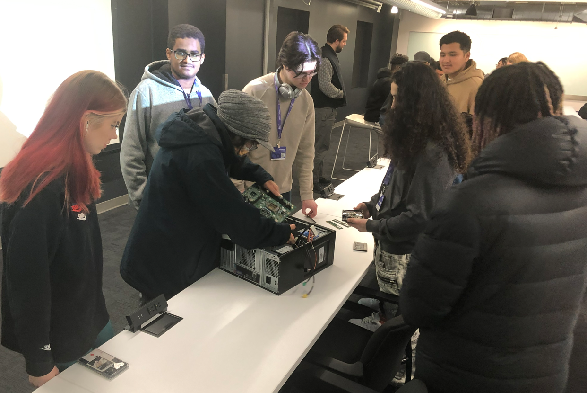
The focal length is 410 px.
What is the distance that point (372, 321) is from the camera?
2148 millimetres

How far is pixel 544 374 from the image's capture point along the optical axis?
1.04 metres

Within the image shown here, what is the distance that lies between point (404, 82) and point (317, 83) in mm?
2910

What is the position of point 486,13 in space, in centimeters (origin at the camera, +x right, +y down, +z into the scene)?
(415, -394, 888)

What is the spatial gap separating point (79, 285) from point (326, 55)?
369 cm

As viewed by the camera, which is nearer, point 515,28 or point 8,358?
point 8,358

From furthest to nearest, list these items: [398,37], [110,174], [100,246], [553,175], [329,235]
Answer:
[398,37]
[110,174]
[329,235]
[100,246]
[553,175]

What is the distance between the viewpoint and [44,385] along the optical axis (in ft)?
3.55

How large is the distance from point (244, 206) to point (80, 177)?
1.69ft

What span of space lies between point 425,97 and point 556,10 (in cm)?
890

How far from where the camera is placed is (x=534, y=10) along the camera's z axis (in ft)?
27.7

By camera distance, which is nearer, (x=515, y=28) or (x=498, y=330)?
(x=498, y=330)

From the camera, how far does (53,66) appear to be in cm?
305

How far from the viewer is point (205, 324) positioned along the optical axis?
137cm

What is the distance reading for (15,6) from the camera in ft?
8.88

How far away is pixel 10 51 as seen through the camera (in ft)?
9.04

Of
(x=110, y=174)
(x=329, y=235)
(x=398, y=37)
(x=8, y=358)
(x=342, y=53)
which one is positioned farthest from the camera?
(x=398, y=37)

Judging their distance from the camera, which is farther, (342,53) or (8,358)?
(342,53)

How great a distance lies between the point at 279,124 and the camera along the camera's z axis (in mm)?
2227

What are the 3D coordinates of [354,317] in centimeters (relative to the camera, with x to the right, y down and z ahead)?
(33, 65, 222)

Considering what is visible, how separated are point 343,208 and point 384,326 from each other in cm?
122

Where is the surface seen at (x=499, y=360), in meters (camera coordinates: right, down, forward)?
(0.51, 0.40, 1.02)

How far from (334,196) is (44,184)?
189cm
